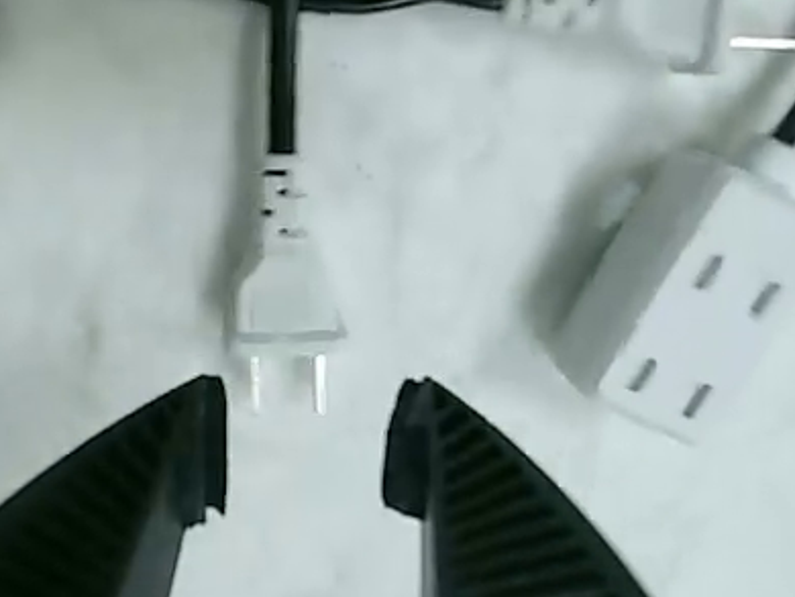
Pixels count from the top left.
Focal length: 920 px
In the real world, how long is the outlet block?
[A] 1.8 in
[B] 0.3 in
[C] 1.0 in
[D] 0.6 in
A
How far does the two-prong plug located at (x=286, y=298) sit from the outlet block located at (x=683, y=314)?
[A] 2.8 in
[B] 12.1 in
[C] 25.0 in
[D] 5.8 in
A
